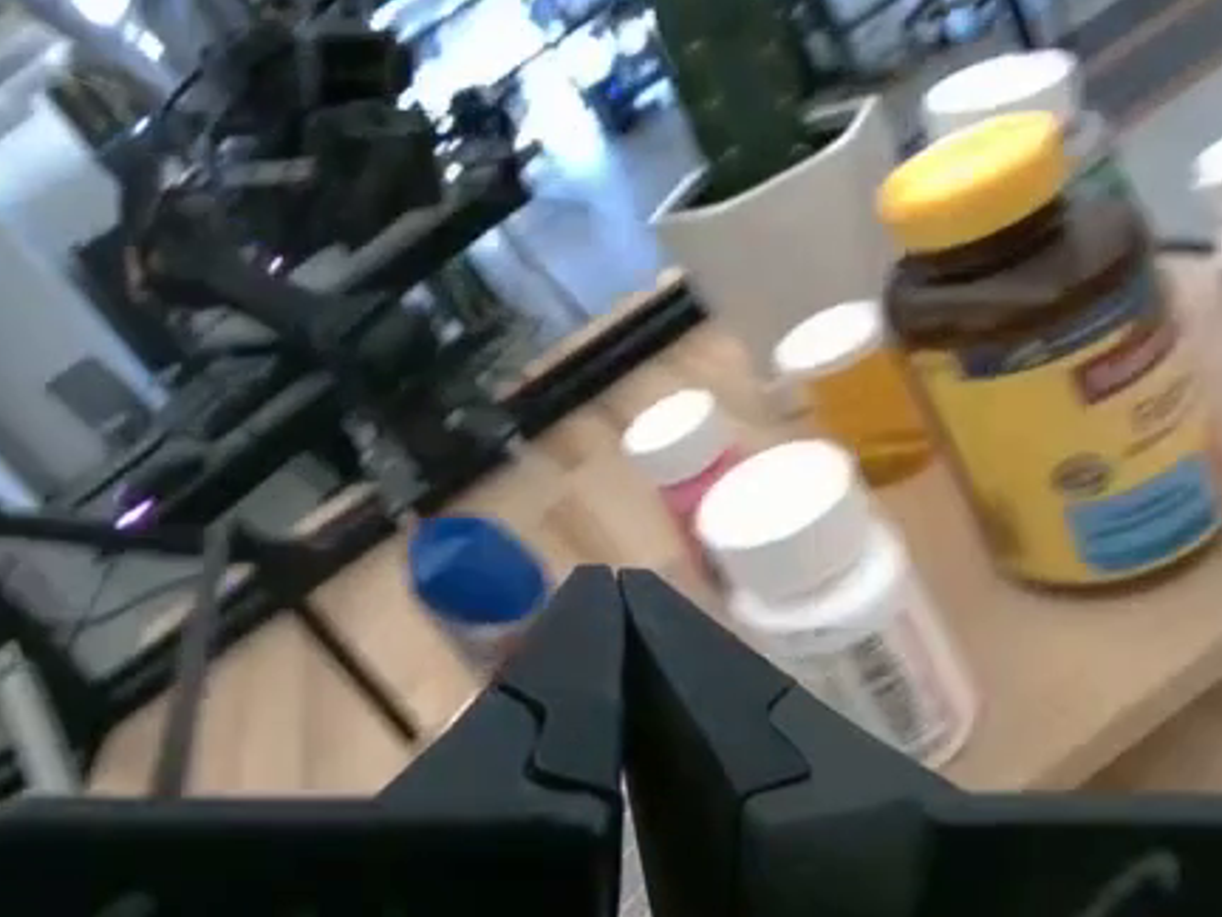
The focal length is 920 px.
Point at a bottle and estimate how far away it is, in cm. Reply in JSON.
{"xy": [1031, 301], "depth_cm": 24.0}
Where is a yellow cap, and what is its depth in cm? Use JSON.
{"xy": [985, 174], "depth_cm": 23.9}
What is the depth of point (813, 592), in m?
0.244
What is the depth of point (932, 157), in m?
0.267
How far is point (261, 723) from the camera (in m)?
0.630
